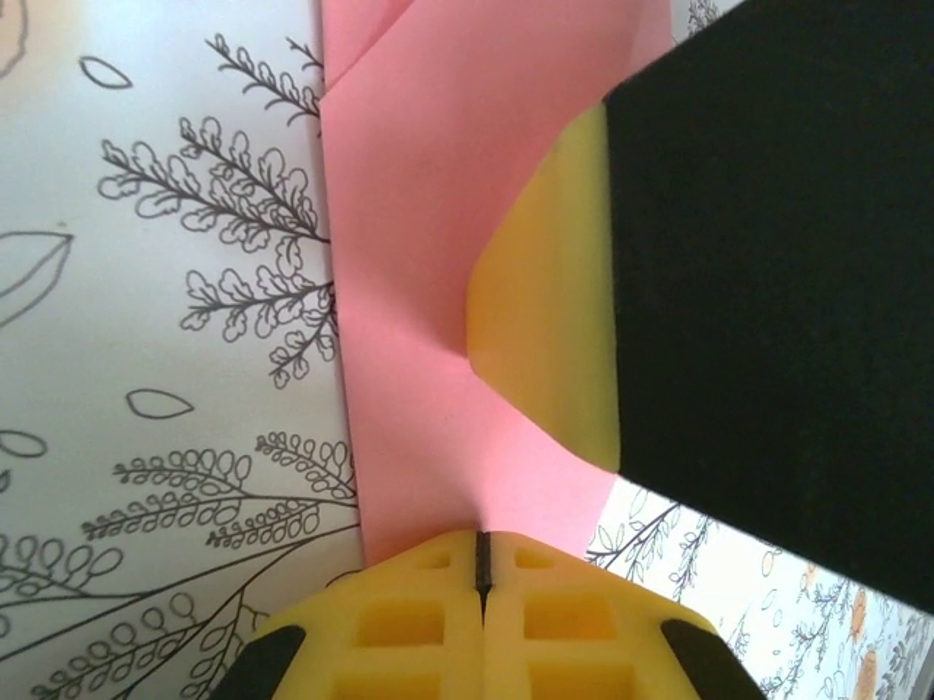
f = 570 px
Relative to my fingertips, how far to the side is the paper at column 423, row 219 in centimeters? 0.9 left
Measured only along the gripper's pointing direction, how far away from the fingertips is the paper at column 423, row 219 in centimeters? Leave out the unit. 2.0
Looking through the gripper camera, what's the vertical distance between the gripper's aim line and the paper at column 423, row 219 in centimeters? 5.1 up
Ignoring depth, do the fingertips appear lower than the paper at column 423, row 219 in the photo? yes
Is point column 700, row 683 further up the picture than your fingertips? no
